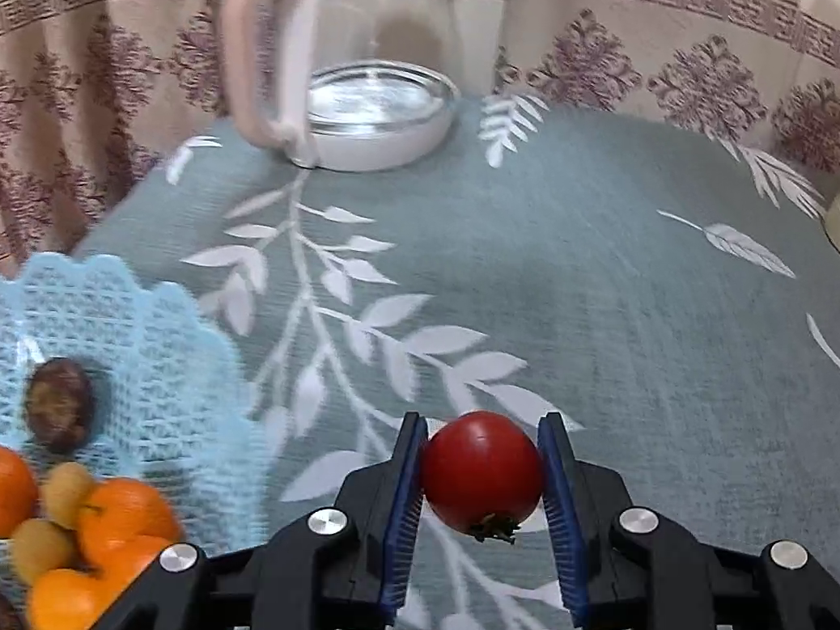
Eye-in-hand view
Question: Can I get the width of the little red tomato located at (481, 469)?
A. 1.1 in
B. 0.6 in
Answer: A. 1.1 in

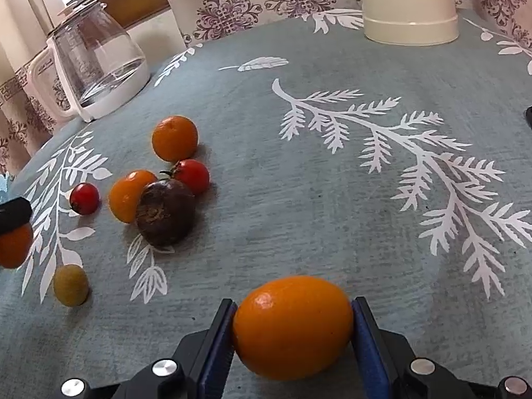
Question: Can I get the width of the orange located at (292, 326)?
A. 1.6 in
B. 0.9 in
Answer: A. 1.6 in

